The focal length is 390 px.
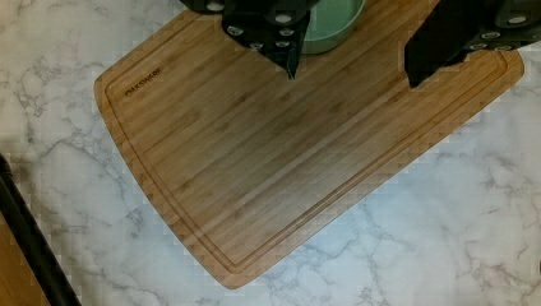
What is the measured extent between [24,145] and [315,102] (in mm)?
353

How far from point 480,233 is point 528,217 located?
0.054 meters

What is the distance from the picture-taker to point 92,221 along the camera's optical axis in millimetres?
457

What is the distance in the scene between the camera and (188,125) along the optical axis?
1.466 ft

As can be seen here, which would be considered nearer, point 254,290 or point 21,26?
point 254,290

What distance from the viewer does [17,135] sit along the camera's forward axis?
0.480 meters

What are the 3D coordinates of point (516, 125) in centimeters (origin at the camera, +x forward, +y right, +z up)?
(43.2, 26.2, 2.5)

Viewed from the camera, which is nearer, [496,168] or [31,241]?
[31,241]

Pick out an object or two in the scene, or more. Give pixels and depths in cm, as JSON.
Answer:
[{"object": "cutting board", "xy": [287, 158], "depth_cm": 43.2}, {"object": "handle", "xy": [29, 245], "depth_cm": 36.9}]

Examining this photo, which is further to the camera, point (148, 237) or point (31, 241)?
point (148, 237)

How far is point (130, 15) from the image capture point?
0.485 meters

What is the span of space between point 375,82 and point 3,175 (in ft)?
1.301

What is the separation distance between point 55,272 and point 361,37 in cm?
39.3

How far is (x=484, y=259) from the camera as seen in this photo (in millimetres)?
417

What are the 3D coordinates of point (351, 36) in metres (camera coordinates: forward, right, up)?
(0.446, 0.085, 0.127)

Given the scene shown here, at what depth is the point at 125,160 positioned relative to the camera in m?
0.449

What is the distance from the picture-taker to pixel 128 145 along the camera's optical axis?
1.479 ft

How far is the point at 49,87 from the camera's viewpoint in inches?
19.05
